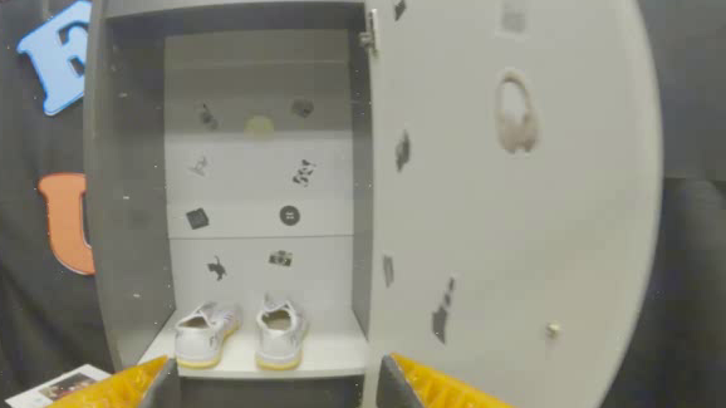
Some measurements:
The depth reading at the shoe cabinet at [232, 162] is 28.1 in.
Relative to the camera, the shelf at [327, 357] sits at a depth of 22.2 in.
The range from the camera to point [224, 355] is 21.1 in.
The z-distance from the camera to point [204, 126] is 27.5 in.
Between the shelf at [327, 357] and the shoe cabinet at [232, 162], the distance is 16.8 in.
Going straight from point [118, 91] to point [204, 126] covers 9.2 in.
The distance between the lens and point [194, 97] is 27.2 in.
